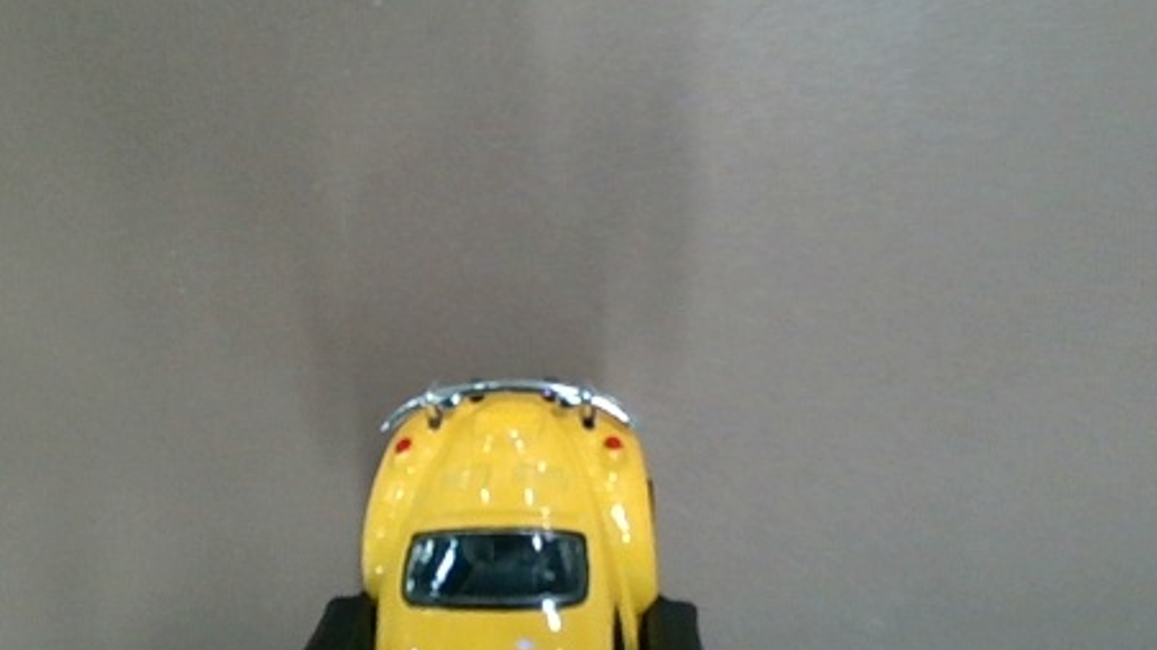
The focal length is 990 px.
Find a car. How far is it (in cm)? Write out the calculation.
Location: (510, 513)
Edges: (377, 643), (638, 643)
Size in pixels = 638 - 377 = 261 px
Actual size ~ 3.8 cm
Depth = focal length * actual size / size in pixels = 990 * 3.8 / 261 = 14.4 cm
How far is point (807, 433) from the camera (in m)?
0.199
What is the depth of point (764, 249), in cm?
19.6
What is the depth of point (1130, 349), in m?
0.197
